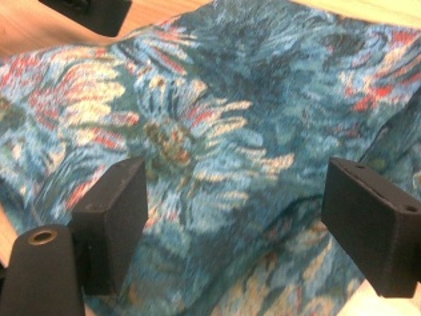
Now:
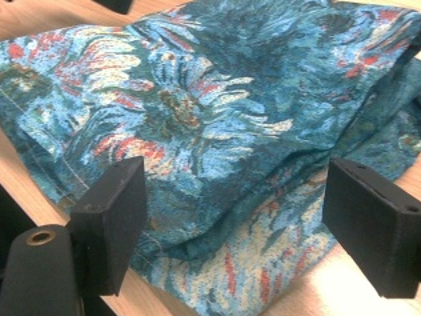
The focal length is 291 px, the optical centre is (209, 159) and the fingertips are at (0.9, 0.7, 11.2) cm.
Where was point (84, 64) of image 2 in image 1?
[61, 93]
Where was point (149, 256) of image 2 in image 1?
out of view
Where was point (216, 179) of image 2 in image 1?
[206, 233]
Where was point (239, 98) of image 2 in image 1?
[235, 127]
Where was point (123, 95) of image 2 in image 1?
[103, 132]
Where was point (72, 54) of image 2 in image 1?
[48, 80]
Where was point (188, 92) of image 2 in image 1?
[179, 122]
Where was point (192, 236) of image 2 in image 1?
[176, 312]
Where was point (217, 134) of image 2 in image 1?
[209, 173]
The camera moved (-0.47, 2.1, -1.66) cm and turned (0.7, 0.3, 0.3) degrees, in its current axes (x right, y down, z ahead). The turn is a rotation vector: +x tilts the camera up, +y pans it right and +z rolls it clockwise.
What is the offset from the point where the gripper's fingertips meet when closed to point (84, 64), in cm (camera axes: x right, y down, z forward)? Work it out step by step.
In image 1: (61, 93)
Lens distortion: small
Without the rotation = (61, 93) rotated by (-0.7, -0.3, -0.3) degrees = (59, 97)
Parallax in y = 97 - 64 = 33 px
Pixels from centre = 97 - 159 = -62 px
Depth = (focal length * move down - pixels from centre * move ahead) / parallax = (291 * 2.1 - (-62) * (-1.66)) / 33 = (611.1 - 102.92) / 33 = 508.18 / 33 = 15.4 cm
Right of the camera = (x - centre x) * depth / focal length = (84 - 209) * 15.4 / 291 = -6.6 cm
Down from the camera = (y - centre y) * depth / focal length = (64 - 159) * 15.4 / 291 = -5.0 cm
Offset = (right, down, depth) - fingertips = (-6.6, -5.0, 15.4) - (0.9, 0.7, 11.2) = (-7.5, -5.7, 4.2) cm
Between the fingers? no
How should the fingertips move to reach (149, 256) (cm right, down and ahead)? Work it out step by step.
In image 1: out of view, so can't triangulate
Depth ≈ 12.2 cm
Right of the camera = (x - centre x) * depth / focal length = (149 - 209) * 12.2 / 291 = -2.5 cm
Down from the camera = (y - centre y) * depth / focal length = (256 - 159) * 12.2 / 291 = 4.1 cm
Offset = (right, down, depth) - fingertips = (-2.5, 4.1, 12.2) - (0.9, 0.7, 11.2) = (-3.4, 3.4, 1.0) cm
Between the fingers? no
